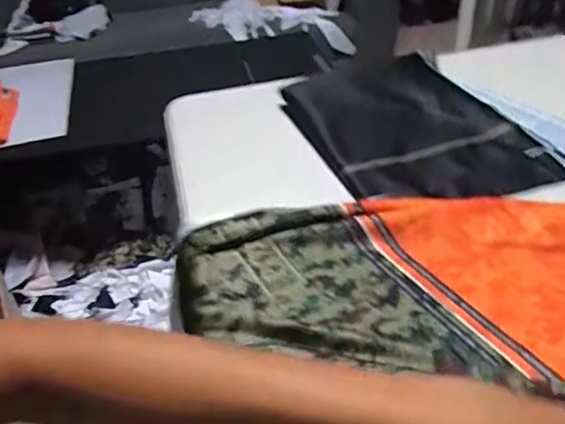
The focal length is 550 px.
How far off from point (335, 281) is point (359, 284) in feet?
0.061

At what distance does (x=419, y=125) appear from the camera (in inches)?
23.32

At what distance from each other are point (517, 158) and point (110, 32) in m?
2.361

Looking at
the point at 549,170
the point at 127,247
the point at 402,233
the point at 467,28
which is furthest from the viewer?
the point at 467,28

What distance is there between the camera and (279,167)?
792 millimetres

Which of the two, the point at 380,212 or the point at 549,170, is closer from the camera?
the point at 380,212

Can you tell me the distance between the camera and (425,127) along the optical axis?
0.591 metres

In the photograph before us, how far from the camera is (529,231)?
466 millimetres

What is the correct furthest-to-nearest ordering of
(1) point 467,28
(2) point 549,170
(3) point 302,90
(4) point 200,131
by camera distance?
(1) point 467,28 → (4) point 200,131 → (3) point 302,90 → (2) point 549,170

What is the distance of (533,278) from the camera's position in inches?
17.17

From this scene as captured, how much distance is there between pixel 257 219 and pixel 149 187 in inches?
59.04

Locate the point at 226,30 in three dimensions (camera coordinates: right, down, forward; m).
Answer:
(-0.205, -0.664, 2.004)

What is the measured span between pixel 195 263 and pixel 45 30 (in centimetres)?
190.2

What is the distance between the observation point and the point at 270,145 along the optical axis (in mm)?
760

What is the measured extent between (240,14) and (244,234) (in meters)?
1.983

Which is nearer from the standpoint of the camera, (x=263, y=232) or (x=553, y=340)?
(x=553, y=340)

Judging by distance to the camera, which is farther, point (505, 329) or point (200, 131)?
point (200, 131)

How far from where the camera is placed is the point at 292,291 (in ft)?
1.401

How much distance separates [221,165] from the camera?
0.789 metres

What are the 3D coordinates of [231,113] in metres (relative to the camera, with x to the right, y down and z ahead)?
(-0.066, -0.127, 0.709)

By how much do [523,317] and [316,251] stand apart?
15.8 cm

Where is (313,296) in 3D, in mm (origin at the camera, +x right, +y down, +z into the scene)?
(23, 64, 422)

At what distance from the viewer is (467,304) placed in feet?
1.380
